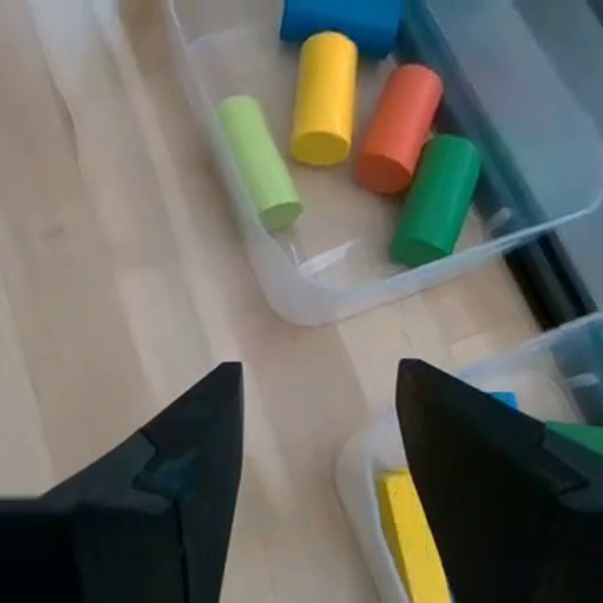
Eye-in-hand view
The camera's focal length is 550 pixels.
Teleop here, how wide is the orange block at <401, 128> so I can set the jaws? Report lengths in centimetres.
2.8
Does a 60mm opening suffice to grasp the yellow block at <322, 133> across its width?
yes
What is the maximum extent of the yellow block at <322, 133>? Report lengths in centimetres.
6.9
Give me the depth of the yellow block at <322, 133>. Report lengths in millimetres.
263
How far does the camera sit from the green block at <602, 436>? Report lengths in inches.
9.6
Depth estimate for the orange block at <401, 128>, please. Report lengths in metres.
0.268
